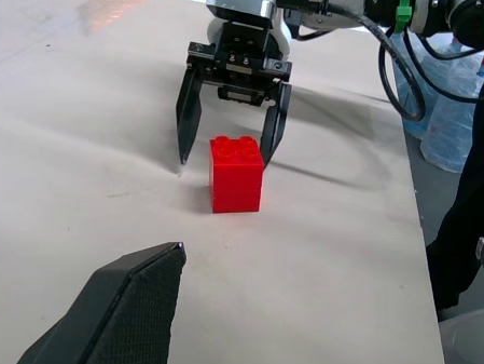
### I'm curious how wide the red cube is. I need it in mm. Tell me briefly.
Somewhere near 31 millimeters.

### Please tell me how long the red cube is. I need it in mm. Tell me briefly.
It's about 47 millimeters long.

